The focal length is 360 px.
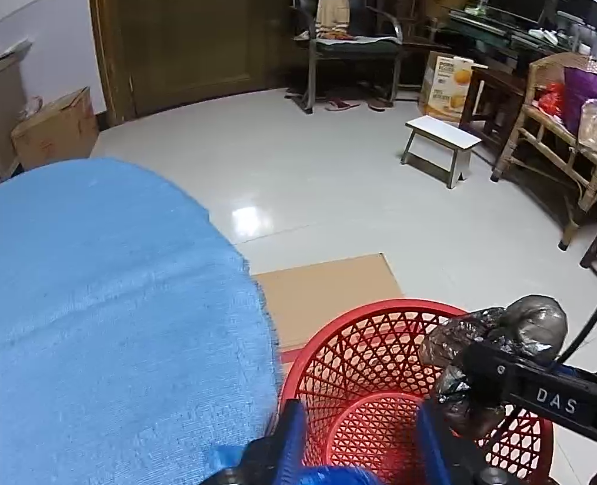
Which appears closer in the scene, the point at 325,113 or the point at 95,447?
the point at 95,447

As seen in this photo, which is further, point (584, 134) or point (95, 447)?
point (584, 134)

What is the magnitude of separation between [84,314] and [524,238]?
1.477m

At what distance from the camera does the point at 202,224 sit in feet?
1.186

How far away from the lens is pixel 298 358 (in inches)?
11.53

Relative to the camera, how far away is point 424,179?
5.079 feet

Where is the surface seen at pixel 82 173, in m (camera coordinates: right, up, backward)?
(-0.333, 0.122, -0.482)

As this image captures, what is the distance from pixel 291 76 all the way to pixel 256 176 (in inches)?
52.81

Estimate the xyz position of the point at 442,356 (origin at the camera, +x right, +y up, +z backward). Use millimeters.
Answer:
(104, -82, -239)

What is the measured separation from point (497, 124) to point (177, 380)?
2.169 m

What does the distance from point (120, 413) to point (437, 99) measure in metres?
2.305

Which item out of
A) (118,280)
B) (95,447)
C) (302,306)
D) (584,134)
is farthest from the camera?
(584,134)

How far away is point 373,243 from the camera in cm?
123.0

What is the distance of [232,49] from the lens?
7.378ft

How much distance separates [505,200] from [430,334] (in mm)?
1484

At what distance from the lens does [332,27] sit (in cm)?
209.3

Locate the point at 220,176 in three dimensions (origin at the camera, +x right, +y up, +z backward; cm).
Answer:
(-35.3, 30.7, -159.9)

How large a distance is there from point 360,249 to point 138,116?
2007 mm

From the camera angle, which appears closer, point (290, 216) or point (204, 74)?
point (290, 216)

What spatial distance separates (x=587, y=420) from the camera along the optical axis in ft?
0.323

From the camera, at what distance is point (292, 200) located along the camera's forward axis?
1.429 m

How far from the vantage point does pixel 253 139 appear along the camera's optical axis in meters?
1.858

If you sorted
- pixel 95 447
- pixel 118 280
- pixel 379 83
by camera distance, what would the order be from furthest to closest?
pixel 379 83
pixel 118 280
pixel 95 447
